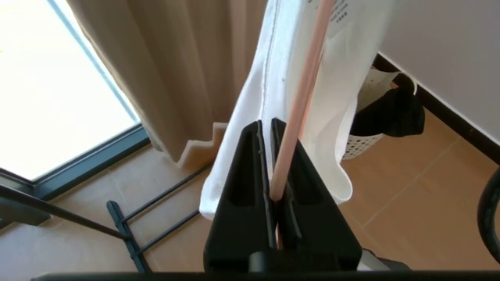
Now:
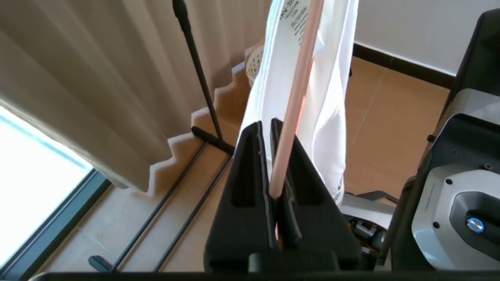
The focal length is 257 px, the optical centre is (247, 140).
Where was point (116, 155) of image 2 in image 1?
[165, 122]
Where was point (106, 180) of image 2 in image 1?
[147, 138]
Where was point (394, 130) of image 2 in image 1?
[443, 205]
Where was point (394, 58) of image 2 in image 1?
[474, 130]
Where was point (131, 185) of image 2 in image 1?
[166, 151]
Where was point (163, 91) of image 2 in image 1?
[229, 80]
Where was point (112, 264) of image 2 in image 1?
[125, 216]
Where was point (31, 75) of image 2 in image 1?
[126, 29]
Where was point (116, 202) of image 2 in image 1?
[147, 161]
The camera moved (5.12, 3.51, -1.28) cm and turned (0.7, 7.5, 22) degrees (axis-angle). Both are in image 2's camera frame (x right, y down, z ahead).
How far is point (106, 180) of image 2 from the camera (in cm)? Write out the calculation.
Same point in image 1: (147, 138)
Lens distortion: small
Corrected for the turn = (147, 138) rotated by (-0.7, -7.5, -22) degrees = (114, 188)
Parallax in x = 114 − 106 = 8 px, too small to triangulate
Estimated depth ≈ 130.0 cm
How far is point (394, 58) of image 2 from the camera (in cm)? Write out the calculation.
Same point in image 1: (474, 130)
Lens distortion: small
Corrected for the turn = (474, 130) rotated by (-0.7, -7.5, -22) degrees = (403, 64)
Parallax in x = 403 − 394 = 9 px, too small to triangulate
Estimated depth ≈ 148.8 cm
